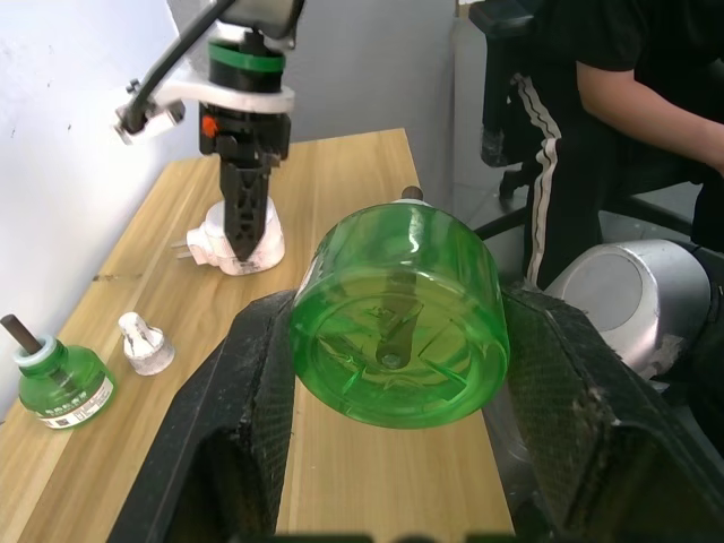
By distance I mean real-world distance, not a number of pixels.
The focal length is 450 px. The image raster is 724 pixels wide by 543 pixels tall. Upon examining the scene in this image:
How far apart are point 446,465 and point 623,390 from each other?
0.170 metres

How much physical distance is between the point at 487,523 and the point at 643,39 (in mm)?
778

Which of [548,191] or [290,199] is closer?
[290,199]

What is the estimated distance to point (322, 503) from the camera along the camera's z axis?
205 mm

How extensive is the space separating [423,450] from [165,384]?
0.161m

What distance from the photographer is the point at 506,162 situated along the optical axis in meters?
0.936

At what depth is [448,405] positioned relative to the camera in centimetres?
9.2

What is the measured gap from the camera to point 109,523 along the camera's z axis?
0.688 feet

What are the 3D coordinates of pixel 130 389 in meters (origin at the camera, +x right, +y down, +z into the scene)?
(-0.143, 0.073, 0.274)

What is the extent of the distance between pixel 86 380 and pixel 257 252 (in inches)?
5.46

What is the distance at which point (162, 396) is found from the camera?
266 millimetres

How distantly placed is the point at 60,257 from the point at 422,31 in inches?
30.79

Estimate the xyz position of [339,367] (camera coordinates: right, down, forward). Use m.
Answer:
(-0.005, 0.020, 0.093)

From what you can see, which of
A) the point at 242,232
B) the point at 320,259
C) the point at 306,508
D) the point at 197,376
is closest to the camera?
the point at 197,376

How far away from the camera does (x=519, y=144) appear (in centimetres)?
90.4

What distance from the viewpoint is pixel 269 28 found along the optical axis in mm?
238

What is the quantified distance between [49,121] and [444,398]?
40.9cm

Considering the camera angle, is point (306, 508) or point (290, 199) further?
point (290, 199)

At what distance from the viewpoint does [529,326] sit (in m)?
0.080

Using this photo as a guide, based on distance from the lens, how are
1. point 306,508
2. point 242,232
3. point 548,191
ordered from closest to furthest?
1. point 306,508
2. point 242,232
3. point 548,191

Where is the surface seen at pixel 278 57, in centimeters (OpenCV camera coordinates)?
(-4.7, -12.3, 25.4)

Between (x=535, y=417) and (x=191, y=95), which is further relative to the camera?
(x=191, y=95)

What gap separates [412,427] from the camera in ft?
0.318
